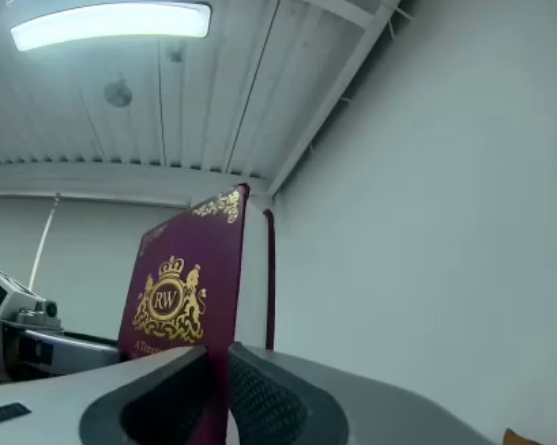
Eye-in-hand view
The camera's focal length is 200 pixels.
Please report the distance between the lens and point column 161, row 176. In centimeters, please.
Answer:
approximately 193.9 cm
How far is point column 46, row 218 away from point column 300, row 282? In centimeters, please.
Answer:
approximately 282.4 cm
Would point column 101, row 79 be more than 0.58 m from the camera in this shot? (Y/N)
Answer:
Y
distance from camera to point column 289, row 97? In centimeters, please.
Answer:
approximately 158.4 cm
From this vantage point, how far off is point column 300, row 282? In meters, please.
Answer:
approximately 1.833 m
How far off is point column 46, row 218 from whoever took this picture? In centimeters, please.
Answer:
approximately 136.1 cm
